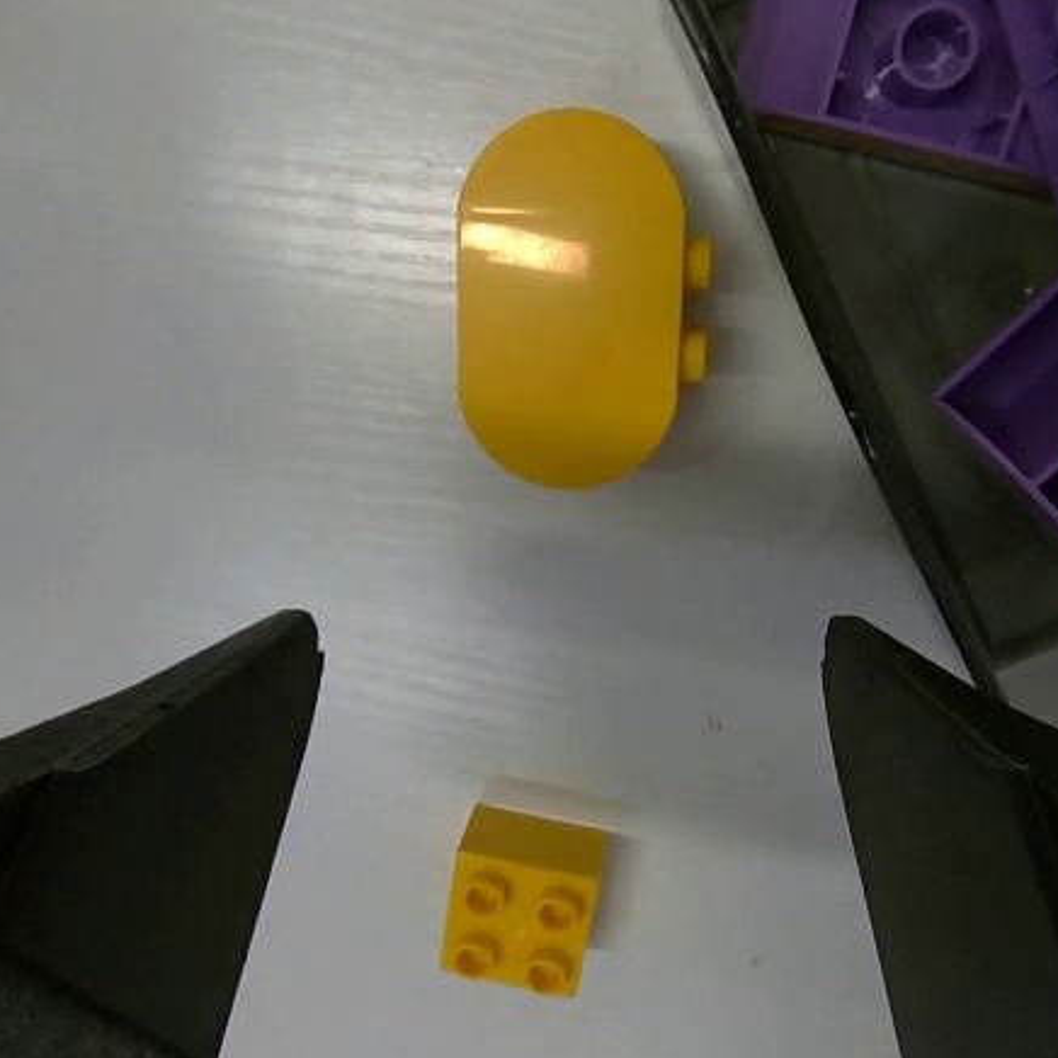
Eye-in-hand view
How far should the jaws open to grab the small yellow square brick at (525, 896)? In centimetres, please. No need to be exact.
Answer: 3 centimetres wide.
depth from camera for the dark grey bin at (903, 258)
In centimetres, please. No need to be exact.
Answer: 18 centimetres, roughly.
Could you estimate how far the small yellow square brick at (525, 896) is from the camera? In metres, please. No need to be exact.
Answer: 0.20 metres.
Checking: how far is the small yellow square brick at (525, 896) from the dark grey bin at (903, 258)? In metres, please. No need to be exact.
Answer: Estimated: 0.15 metres.
